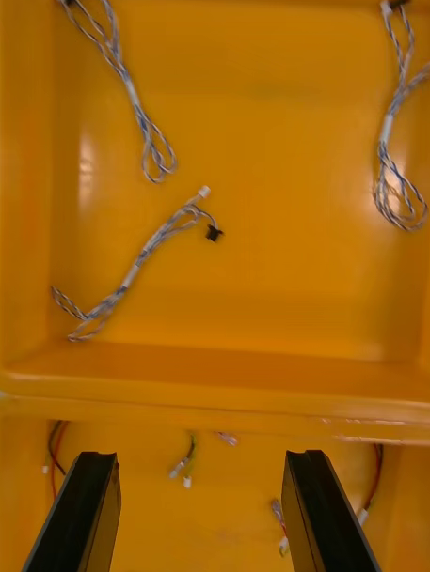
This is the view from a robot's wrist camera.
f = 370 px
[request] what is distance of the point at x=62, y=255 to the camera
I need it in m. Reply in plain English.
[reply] The depth is 0.289 metres.
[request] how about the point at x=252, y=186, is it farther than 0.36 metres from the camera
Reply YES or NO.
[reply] NO.
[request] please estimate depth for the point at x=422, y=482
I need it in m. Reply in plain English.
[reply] The camera is 0.296 metres from the point at x=422, y=482.
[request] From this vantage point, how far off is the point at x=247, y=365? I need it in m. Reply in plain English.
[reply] Looks like 0.282 metres.
